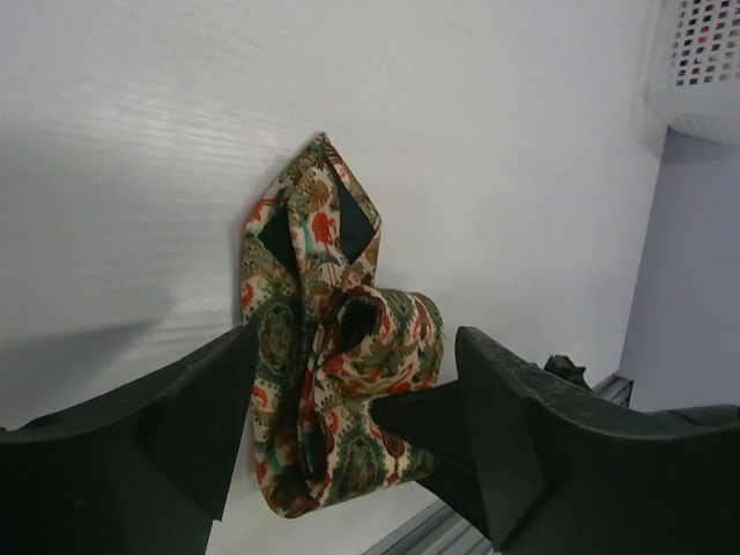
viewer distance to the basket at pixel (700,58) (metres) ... 0.477
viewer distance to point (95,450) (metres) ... 0.062
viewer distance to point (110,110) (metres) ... 0.134
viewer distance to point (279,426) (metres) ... 0.194
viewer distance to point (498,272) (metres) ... 0.340
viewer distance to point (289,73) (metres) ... 0.176
